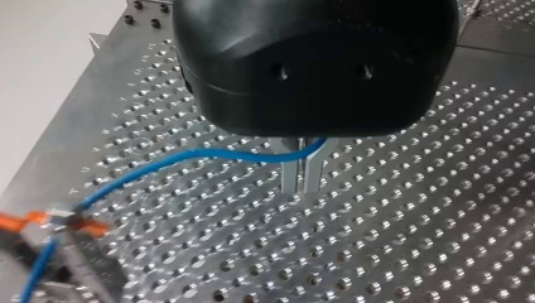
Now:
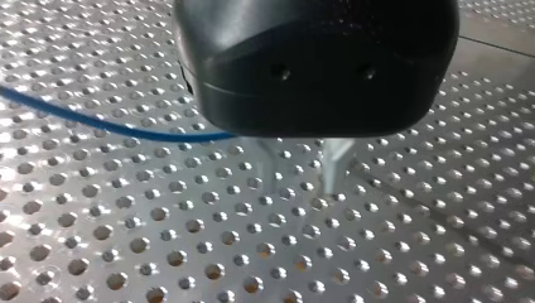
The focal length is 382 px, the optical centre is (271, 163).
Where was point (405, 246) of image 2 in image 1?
out of view
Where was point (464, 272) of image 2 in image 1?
out of view
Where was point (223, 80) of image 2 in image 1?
on the gripper
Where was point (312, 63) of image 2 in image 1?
on the gripper
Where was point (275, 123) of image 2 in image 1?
on the gripper
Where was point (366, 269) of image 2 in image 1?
out of view
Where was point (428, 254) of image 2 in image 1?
out of view
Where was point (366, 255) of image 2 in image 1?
out of view
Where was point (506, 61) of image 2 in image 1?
out of view
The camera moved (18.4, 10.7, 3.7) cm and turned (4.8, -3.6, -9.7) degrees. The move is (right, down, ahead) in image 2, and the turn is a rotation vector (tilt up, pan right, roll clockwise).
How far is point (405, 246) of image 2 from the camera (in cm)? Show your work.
Same point in image 1: out of view, so can't triangulate
Estimated depth ≈ 21.1 cm
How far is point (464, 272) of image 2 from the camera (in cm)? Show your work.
Same point in image 1: out of view, so can't triangulate
Estimated depth ≈ 20.6 cm
